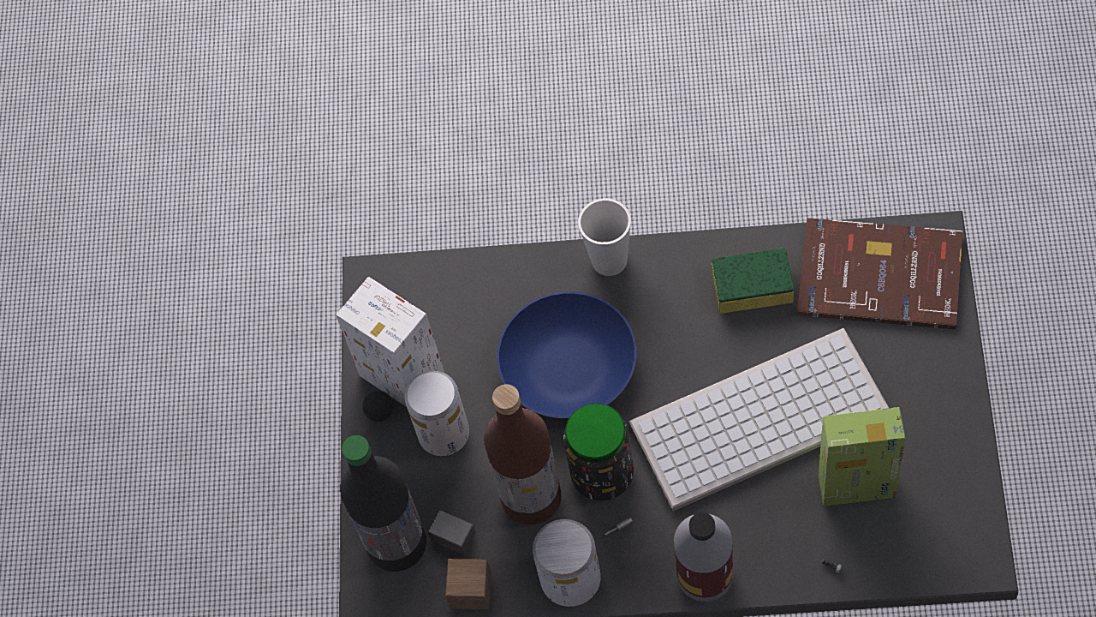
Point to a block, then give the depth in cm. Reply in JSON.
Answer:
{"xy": [468, 584], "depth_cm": 249.9}

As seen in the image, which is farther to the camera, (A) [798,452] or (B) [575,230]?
(B) [575,230]

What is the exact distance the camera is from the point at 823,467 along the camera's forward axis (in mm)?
2488

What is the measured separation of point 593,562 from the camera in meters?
2.45

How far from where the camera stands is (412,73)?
145.88 inches

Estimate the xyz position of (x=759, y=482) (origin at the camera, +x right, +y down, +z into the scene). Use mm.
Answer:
(262, 216, 2576)

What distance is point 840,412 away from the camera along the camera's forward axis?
2591 millimetres

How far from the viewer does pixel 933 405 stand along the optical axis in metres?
2.60

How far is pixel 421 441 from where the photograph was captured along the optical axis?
2.61 meters

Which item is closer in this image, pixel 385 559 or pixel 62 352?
pixel 385 559

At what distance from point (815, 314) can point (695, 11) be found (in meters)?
1.18

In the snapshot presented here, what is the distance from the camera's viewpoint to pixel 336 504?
3341 millimetres

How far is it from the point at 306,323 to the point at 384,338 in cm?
100.2

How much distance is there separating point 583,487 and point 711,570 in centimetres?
21.8

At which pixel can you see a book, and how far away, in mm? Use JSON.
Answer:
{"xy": [880, 273], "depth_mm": 2680}

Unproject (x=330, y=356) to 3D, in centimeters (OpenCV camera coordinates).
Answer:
(-36.3, 7.9, 346.3)

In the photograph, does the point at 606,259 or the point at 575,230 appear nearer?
the point at 606,259

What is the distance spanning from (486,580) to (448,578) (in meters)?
0.05

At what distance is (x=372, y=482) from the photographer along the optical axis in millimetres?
2368
